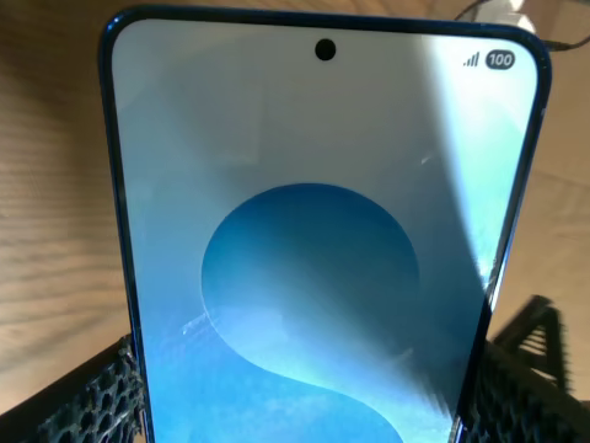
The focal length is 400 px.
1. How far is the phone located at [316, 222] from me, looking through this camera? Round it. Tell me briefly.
About 8 cm.
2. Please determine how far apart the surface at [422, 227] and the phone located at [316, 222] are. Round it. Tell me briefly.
About 2 cm apart.
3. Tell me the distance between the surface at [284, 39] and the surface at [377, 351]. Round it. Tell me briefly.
Close to 6 cm.
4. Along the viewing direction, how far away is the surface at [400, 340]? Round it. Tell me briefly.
That's 8 cm.
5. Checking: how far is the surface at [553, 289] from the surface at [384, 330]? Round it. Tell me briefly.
It's about 85 cm.
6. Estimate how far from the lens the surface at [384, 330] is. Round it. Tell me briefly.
Somewhere near 8 cm.
